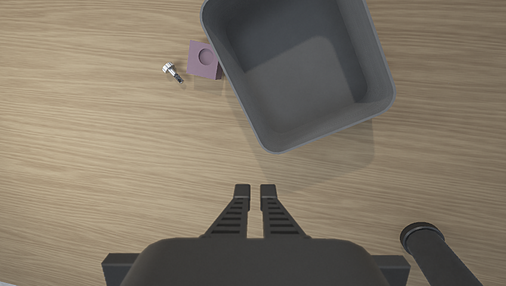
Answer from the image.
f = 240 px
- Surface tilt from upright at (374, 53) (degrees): 0 degrees
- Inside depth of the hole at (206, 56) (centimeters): 0.6 cm
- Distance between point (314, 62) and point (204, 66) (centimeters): 23.3 cm
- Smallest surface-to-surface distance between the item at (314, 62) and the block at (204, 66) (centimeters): 1.0 cm
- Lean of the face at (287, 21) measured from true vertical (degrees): 90 degrees
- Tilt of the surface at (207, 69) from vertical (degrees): 90 degrees
